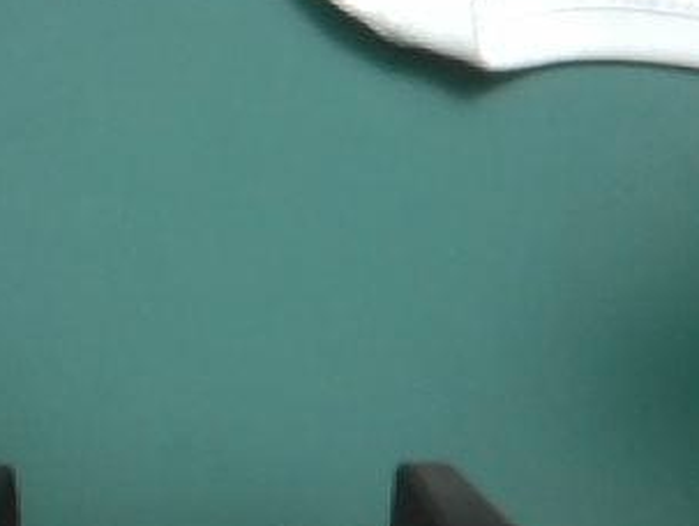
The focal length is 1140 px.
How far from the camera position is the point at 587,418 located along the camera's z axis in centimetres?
32.4

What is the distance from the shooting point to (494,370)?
12.87 inches

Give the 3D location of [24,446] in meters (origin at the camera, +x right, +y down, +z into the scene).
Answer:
(-0.092, 0.053, 0.317)

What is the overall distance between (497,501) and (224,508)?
0.242 ft

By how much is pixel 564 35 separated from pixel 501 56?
0.020 metres

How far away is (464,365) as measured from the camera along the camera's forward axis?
12.87 inches

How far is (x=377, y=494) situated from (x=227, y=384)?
0.168 ft

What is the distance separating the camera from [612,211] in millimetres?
340

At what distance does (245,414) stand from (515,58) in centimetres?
13.4

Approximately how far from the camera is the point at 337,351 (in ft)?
1.073

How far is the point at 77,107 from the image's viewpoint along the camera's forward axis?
1.136ft

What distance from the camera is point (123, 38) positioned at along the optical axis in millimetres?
353

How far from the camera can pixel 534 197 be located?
0.341m

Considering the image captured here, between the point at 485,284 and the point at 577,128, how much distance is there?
0.056 m

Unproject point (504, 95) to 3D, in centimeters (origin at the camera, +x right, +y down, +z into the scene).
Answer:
(4.6, -5.0, 35.0)

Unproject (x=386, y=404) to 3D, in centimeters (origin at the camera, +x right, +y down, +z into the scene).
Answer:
(1.0, 4.0, 32.3)

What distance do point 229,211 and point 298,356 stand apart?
49mm

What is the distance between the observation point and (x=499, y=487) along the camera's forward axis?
319 mm
